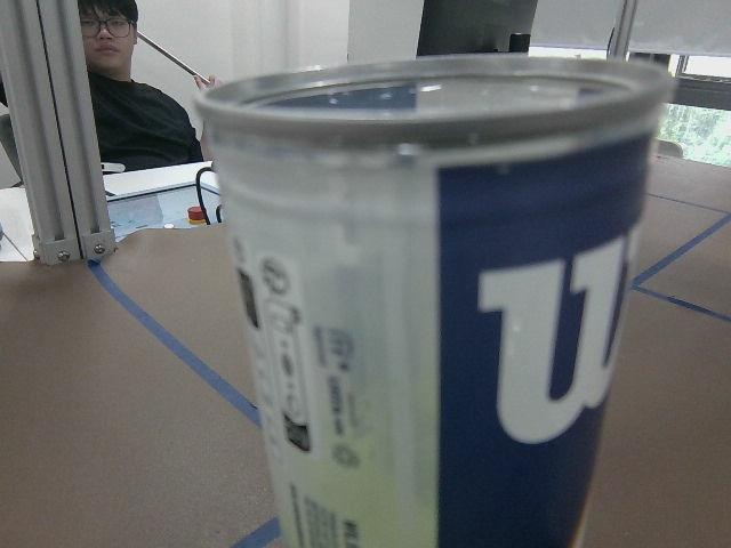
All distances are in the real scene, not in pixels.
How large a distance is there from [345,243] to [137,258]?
1.570ft

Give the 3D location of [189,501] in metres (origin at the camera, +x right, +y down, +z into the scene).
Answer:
(-0.090, 0.115, 0.269)

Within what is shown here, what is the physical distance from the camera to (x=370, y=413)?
0.123 metres

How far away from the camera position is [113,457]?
29.3cm

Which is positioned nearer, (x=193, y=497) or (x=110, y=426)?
(x=193, y=497)

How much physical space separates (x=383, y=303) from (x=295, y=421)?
0.043m

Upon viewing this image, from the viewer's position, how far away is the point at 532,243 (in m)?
0.115

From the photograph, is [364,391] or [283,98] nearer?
[364,391]

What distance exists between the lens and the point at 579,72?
208 mm

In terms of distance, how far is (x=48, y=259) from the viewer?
494 millimetres

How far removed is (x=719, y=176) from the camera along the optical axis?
3.373 feet

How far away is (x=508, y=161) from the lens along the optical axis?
0.108 meters

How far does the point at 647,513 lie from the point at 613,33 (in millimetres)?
1208

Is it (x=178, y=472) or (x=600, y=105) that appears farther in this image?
(x=178, y=472)

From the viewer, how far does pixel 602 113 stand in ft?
0.408

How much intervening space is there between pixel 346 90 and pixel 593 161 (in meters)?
0.100

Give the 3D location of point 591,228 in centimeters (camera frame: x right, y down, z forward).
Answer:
(5.3, -1.1, 12.4)

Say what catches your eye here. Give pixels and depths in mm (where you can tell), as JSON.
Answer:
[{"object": "metal post", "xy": [58, 127], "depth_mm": 467}, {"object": "operator", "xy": [115, 86]}]
